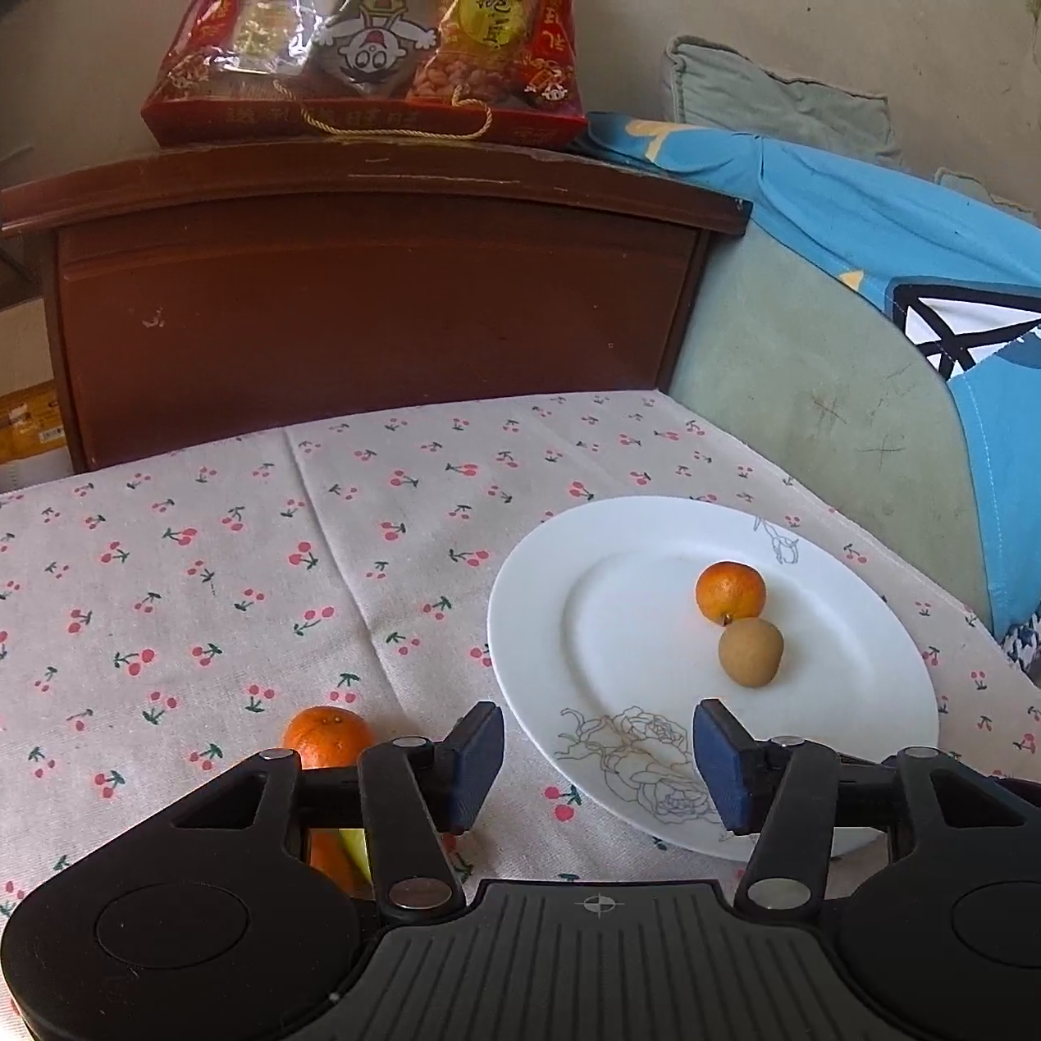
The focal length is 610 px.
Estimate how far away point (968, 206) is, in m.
0.26
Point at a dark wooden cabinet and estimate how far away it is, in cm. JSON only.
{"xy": [372, 303], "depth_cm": 32.2}
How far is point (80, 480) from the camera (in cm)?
24.2
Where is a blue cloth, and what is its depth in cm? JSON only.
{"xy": [969, 271], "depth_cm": 26.4}
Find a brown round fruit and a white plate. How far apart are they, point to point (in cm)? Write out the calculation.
Brown round fruit: pixel (751, 651), depth ~ 23.9 cm
White plate: pixel (600, 565), depth ~ 28.2 cm
Difference in the image plane ~ 7.0 cm
Depth difference = 28.2 - 23.9 = 4.3 cm
Distance = sqrt(difference in the image plane**2 + depth difference**2) = sqrt(7.0**2 + 4.3**2) = 8.2 cm
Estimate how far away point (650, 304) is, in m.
0.43
